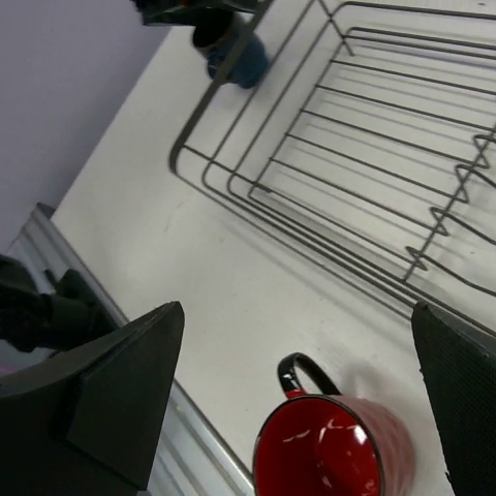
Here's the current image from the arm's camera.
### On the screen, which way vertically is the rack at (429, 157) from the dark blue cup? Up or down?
Down.

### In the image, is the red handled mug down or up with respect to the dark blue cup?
Down.

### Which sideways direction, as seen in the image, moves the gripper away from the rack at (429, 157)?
Left.

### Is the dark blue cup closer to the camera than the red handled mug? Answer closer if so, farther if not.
Farther.

